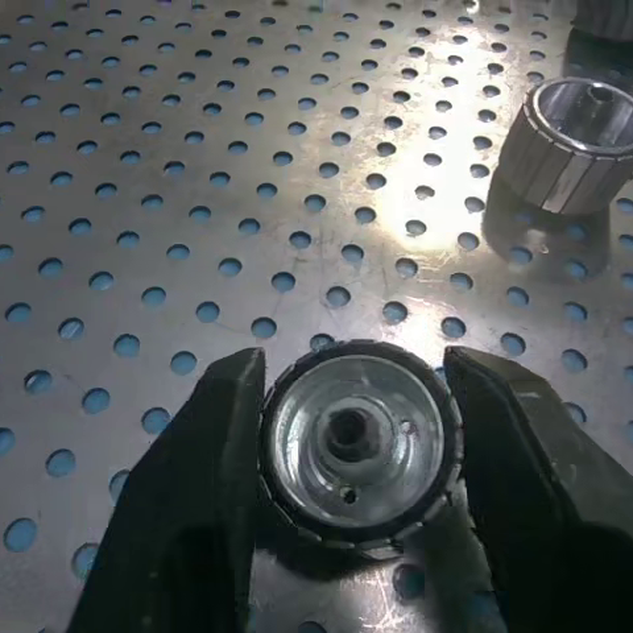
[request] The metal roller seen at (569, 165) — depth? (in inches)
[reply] Approx. 5.5 in
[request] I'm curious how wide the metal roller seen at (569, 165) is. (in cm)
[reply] Approx. 3.5 cm
